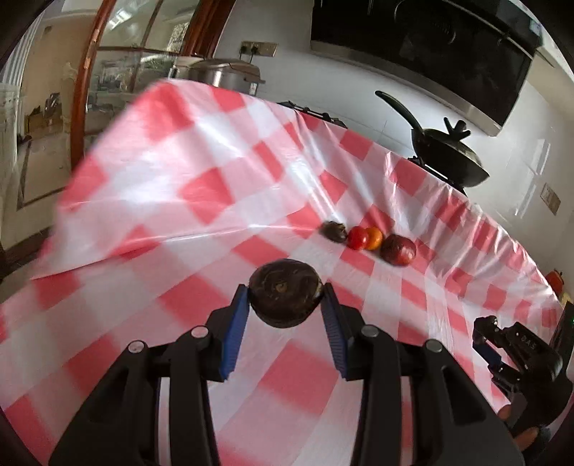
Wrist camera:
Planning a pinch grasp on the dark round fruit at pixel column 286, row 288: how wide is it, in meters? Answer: My estimate is 0.039 m.
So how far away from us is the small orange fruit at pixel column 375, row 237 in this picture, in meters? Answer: It's 0.365 m away.
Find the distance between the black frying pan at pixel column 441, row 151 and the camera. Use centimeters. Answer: It's 47.2 cm away.
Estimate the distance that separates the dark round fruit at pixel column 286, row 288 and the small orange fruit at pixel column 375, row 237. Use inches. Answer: ~11.7 in
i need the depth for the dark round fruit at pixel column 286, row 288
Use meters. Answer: I'd estimate 0.113 m.
